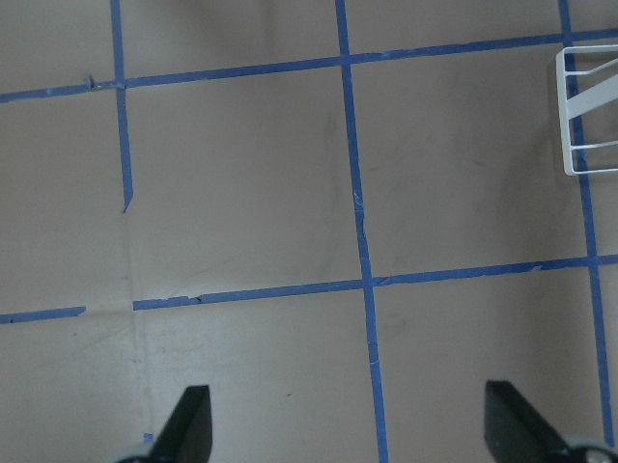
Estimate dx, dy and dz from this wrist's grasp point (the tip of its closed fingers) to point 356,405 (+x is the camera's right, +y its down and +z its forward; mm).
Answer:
(37, 127, 315)

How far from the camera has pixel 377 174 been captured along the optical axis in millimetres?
477

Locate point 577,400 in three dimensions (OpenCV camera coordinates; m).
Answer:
(0.281, 0.178, 0.470)

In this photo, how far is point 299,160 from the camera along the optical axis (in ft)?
1.571

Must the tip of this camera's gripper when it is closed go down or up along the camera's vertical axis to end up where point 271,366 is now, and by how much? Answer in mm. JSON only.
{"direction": "down", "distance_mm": 85}

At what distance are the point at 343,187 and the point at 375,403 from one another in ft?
0.759

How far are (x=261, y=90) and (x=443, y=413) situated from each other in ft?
1.292

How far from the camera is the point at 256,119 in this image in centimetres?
48.0

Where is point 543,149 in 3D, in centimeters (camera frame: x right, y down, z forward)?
(24.5, -8.7, 47.3)

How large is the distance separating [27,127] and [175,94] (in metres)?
0.165

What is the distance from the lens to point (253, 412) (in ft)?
1.564

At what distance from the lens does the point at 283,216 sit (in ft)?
1.570

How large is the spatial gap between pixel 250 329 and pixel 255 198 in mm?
140

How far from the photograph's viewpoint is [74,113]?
1.588 ft

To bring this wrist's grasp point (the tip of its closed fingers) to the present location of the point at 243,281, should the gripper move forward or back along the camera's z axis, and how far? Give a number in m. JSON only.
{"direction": "forward", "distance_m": 0.318}

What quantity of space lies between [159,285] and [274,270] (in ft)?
0.407

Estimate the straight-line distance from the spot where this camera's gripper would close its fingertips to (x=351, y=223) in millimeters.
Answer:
325

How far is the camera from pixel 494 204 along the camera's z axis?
0.474m

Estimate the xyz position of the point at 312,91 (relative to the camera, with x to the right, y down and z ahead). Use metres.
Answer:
(0.001, -0.150, 0.479)

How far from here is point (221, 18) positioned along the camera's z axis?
0.482 m

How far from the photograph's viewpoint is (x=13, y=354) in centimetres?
48.2

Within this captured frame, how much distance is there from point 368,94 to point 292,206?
145mm
